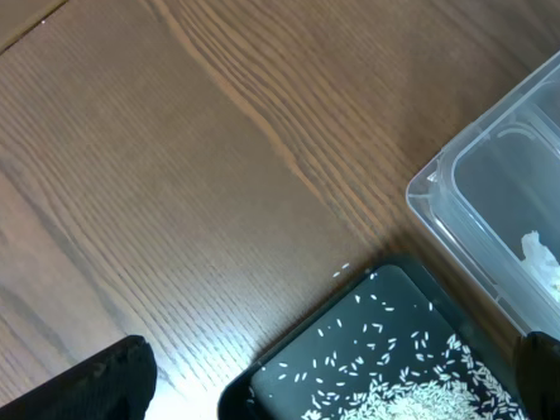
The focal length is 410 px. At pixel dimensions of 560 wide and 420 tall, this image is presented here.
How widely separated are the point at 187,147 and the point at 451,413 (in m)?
0.315

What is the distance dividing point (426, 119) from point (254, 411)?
0.936ft

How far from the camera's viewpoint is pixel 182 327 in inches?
14.00

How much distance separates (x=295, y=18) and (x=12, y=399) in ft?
1.336

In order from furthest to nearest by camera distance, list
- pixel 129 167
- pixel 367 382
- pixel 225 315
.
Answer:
pixel 129 167 > pixel 225 315 > pixel 367 382

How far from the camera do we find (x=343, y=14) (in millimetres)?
371

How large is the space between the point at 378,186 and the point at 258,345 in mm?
168

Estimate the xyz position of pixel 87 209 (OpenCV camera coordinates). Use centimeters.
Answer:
(-16.6, -0.1, 38.0)

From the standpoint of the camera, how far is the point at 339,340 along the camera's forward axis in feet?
1.090

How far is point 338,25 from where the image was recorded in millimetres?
371

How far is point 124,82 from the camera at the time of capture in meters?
0.391

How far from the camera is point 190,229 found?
1.200 ft

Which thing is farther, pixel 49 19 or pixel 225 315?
pixel 49 19

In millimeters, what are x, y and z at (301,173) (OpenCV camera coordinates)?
(20, -31, 358)

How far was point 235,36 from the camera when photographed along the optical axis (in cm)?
38.2

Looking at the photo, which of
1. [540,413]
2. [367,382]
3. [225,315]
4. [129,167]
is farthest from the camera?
[129,167]

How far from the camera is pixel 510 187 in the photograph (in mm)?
332

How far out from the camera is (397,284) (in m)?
0.331

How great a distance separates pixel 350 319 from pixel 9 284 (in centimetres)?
29.4

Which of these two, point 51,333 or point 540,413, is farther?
point 51,333

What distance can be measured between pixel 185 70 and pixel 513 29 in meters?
0.301

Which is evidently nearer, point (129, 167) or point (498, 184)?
point (498, 184)

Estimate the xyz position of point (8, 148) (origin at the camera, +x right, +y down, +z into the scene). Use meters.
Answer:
(-0.241, -0.055, 0.397)
